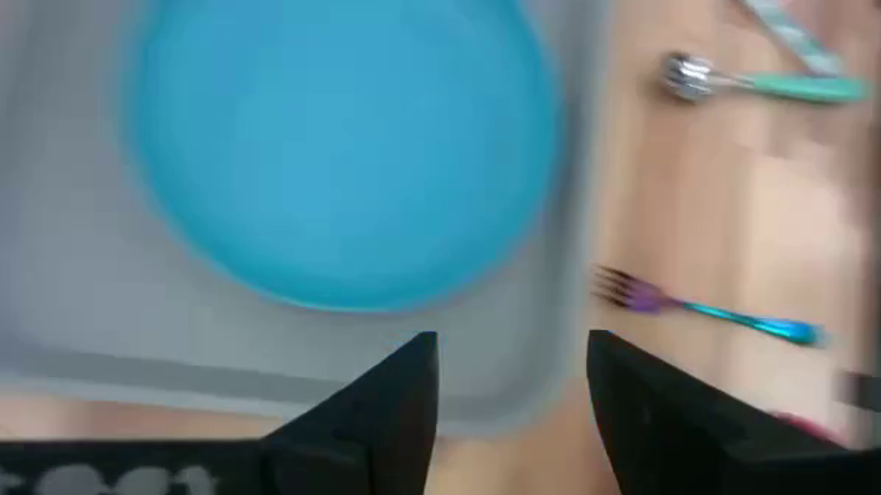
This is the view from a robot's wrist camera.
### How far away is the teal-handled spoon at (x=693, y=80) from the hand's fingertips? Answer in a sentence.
The teal-handled spoon at (x=693, y=80) sits 36.3 cm from the gripper's fingertips.

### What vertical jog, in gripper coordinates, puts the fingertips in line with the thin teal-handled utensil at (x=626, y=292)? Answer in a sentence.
The TCP, moving up or down in the gripper's own frame to center on the thin teal-handled utensil at (x=626, y=292), needs to go 8.0 cm down.

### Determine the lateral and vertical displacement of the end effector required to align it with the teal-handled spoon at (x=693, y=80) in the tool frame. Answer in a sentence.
The sideways and vertical offset from the gripper's axis to the teal-handled spoon at (x=693, y=80) is 16.5 cm right and 6.9 cm up.

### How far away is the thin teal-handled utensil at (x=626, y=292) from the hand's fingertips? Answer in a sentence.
The thin teal-handled utensil at (x=626, y=292) sits 26.3 cm from the gripper's fingertips.

